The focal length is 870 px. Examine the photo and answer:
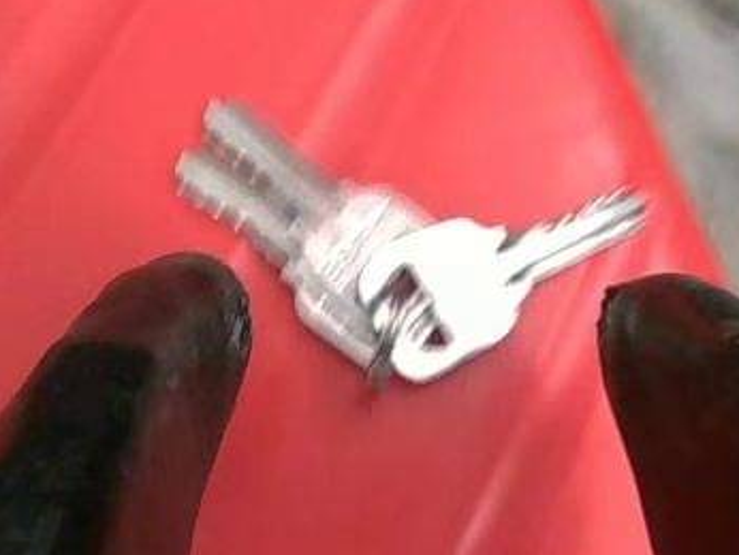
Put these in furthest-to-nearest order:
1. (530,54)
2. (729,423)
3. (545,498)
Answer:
(530,54) > (545,498) > (729,423)

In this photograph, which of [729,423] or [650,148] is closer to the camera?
[729,423]

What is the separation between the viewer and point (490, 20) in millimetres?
138

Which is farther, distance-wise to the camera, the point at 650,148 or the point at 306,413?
the point at 650,148

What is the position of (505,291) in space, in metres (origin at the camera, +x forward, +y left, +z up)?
(0.121, -0.019, -0.002)

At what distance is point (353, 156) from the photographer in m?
0.132

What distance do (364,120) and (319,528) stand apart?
0.060m

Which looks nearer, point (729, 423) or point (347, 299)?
point (729, 423)

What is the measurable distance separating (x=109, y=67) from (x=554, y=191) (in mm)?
67

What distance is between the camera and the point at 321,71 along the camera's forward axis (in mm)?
134

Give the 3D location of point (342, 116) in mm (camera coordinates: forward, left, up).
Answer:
(133, 4, 25)

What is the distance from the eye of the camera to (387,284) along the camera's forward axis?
12.0 cm

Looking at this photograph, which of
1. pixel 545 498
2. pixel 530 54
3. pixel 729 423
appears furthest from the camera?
pixel 530 54

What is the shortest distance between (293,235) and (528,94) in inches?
1.73

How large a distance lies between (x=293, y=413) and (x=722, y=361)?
62mm

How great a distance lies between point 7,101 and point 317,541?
0.245 feet

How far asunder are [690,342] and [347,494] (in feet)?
0.186

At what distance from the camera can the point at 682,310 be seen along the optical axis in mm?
82

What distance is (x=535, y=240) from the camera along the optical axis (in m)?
0.126

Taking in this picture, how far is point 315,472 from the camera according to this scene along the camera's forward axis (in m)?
0.116

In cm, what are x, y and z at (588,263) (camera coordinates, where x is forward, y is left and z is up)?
(12.3, -3.1, 0.2)

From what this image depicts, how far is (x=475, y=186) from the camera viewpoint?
0.129m

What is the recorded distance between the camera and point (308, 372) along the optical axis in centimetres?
11.9
